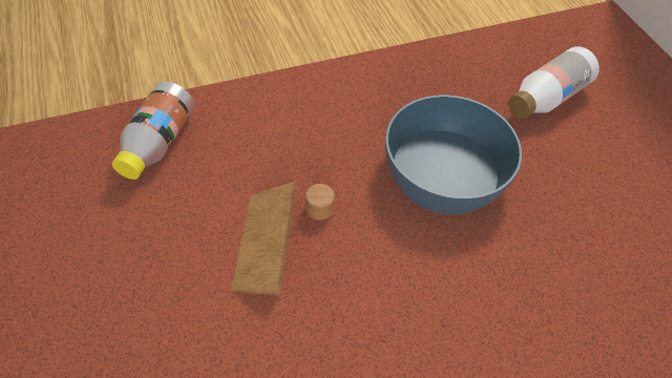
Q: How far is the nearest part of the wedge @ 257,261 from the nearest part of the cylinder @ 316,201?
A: 1.3 centimetres
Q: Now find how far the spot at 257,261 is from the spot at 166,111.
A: 20.1 centimetres
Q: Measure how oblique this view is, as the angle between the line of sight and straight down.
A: 36 degrees
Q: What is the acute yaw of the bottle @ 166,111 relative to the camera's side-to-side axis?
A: 73 degrees
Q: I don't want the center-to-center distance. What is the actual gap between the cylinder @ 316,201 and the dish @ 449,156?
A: 6.5 centimetres
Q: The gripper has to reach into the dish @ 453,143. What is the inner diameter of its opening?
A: 13.8 centimetres
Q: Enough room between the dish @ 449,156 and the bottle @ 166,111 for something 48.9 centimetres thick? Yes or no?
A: no
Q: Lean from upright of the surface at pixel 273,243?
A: 57 degrees
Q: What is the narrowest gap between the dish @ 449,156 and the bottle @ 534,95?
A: 4.8 centimetres
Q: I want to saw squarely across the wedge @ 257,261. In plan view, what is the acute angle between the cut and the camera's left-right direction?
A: 2 degrees
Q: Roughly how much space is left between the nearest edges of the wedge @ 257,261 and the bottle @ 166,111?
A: 10.5 centimetres
